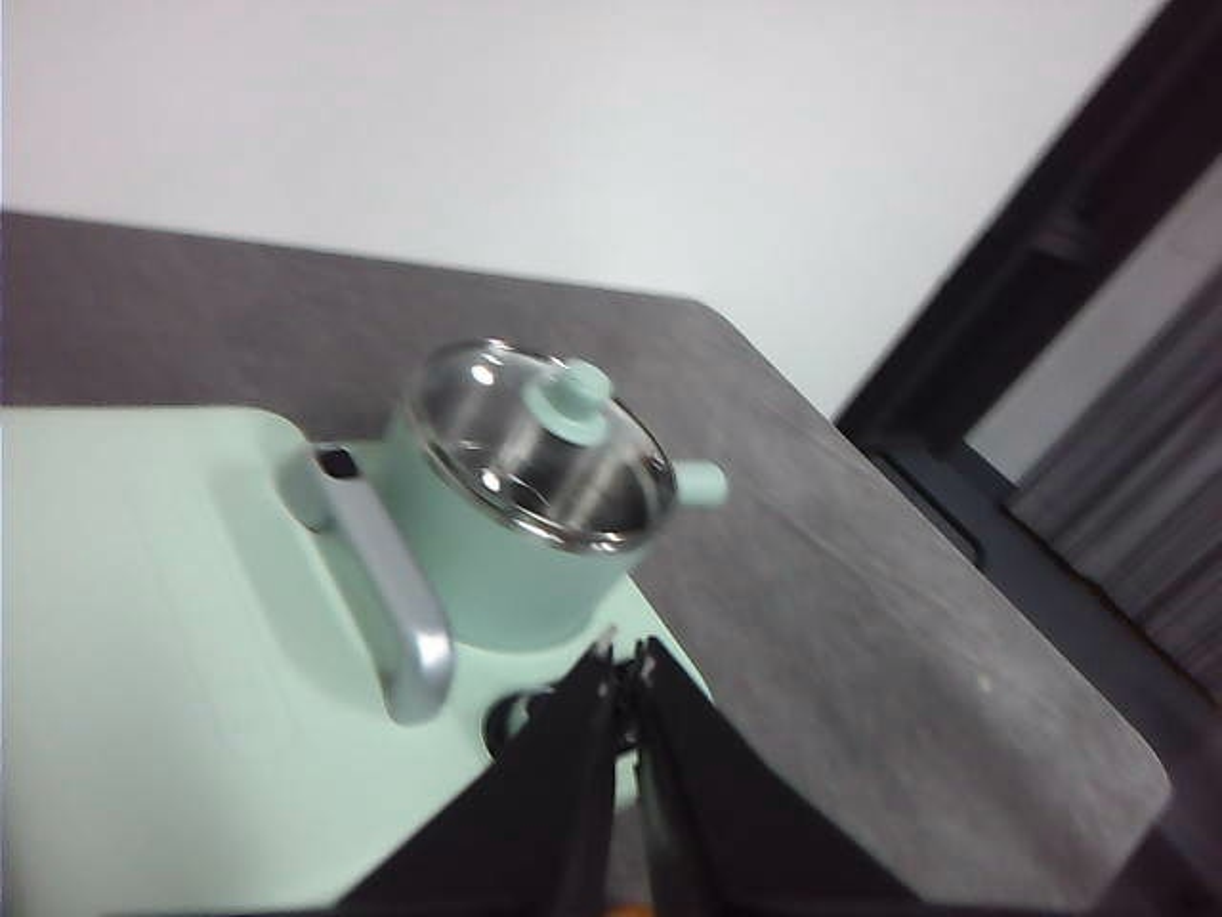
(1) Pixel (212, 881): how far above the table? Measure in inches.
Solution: 3.4 inches
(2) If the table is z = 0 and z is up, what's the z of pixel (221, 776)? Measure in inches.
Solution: 3.5 inches
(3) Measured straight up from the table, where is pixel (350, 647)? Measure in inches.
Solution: 3.6 inches
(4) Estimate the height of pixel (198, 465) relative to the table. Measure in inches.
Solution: 3.6 inches
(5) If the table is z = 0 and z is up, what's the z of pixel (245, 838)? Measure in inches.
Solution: 3.4 inches
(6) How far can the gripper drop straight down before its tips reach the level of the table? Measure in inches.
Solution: 12.1 inches
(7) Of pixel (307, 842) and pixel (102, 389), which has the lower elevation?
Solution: Pixel (102, 389)
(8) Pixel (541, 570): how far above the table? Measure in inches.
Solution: 4.7 inches
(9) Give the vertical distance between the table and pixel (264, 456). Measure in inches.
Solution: 3.6 inches
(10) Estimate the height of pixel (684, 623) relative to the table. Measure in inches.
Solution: 0.0 inches
